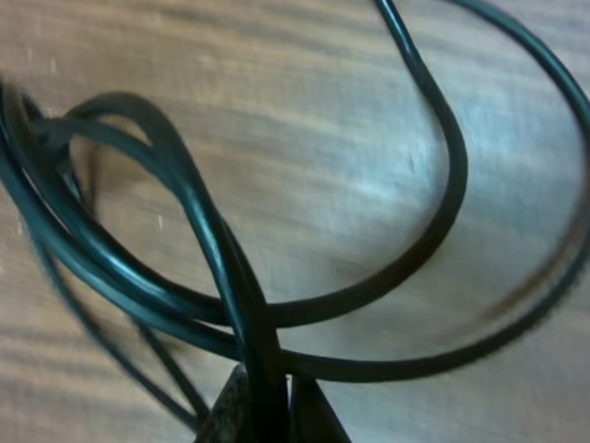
In camera coordinates, point (352, 391) has a depth of 6.2 in.
The distance from the camera to point (373, 0) is 6.2 in.
Point (470, 404) lies at roughly 5.8 in from the camera.
